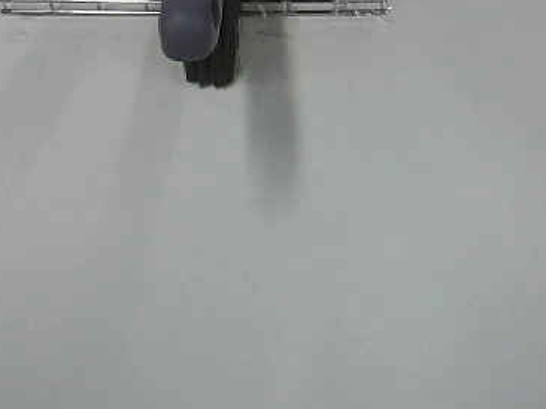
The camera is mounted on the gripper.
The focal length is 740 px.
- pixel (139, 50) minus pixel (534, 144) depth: 7.5 cm
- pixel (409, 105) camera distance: 51.5 cm
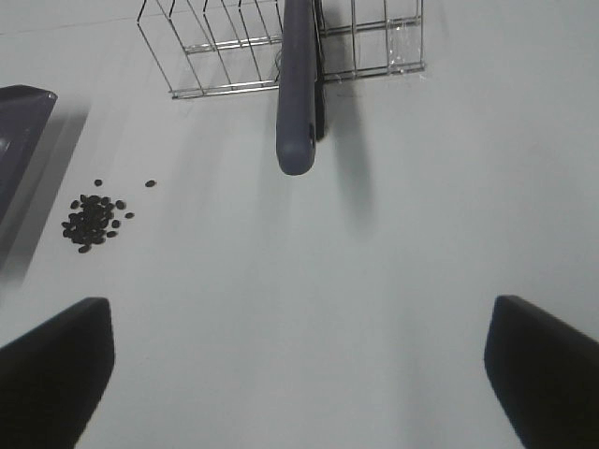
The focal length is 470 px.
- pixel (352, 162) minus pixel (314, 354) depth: 9.0 cm
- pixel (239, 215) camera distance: 46.7 cm
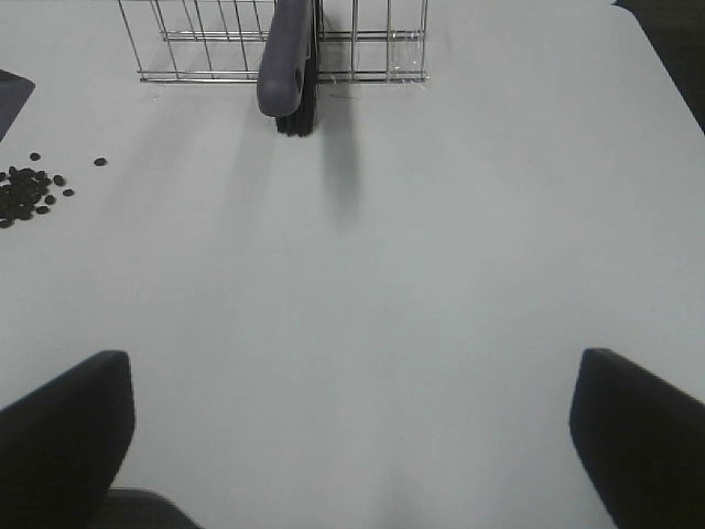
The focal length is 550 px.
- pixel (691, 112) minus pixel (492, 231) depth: 9.5 cm
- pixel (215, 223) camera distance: 45.7 cm
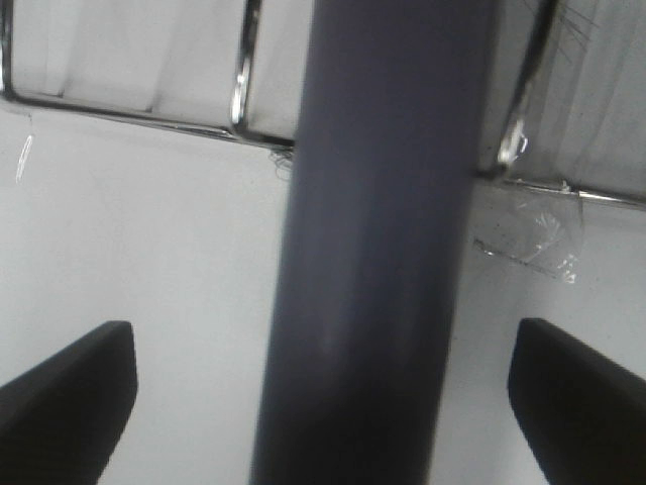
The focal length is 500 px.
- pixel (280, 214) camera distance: 18.5 cm
